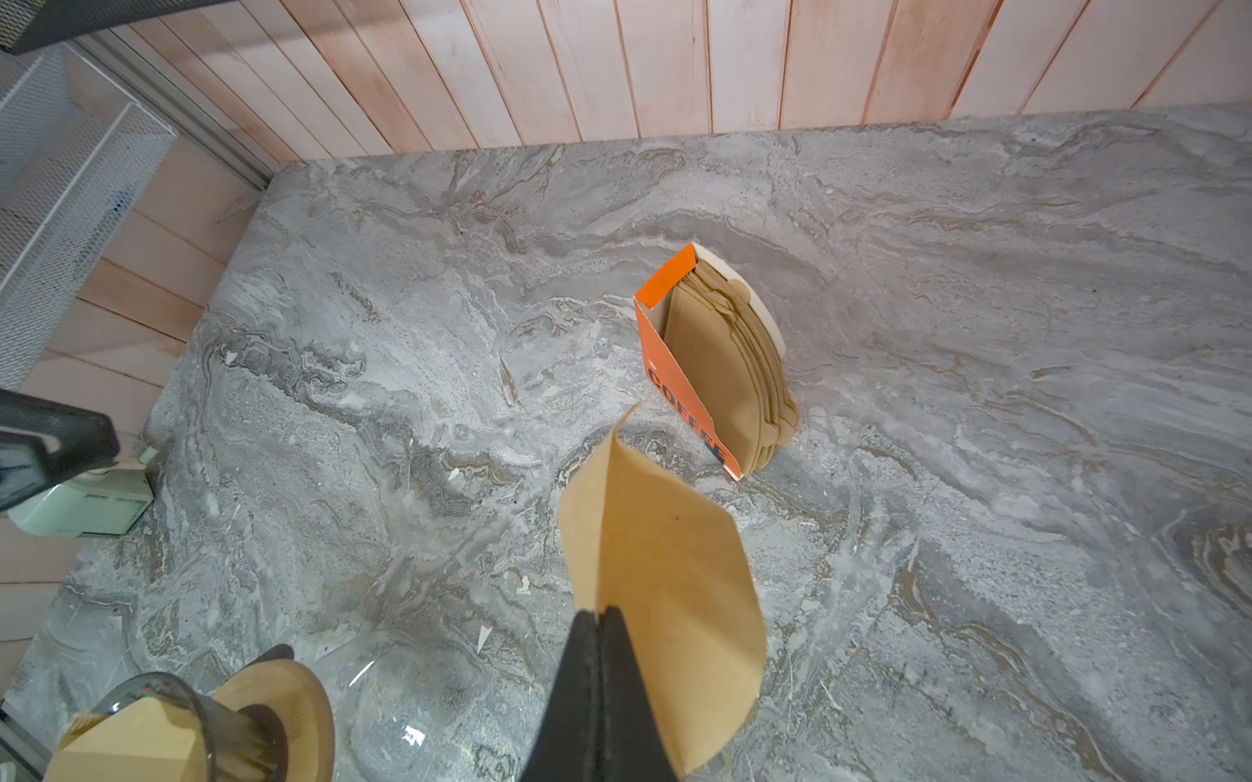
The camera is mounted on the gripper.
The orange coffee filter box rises 0.119 m from the work surface.
